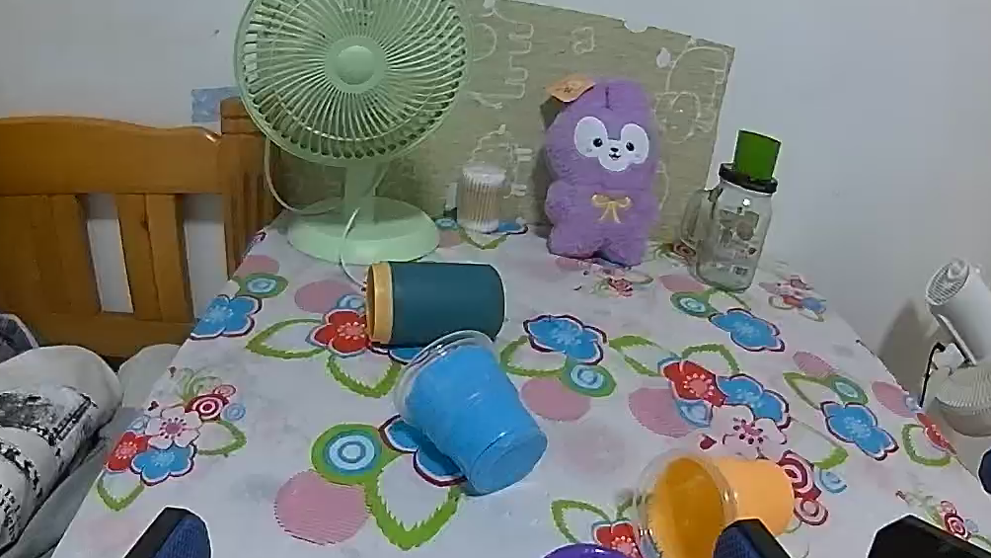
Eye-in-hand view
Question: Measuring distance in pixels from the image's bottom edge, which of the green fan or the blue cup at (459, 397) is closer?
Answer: The blue cup

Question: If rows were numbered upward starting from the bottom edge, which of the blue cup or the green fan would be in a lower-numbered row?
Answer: The blue cup

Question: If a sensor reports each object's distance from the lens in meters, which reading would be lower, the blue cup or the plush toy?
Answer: The blue cup

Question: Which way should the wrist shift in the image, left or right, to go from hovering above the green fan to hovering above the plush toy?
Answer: Right

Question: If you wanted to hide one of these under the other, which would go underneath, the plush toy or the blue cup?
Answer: The blue cup

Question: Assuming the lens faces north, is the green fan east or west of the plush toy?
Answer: West

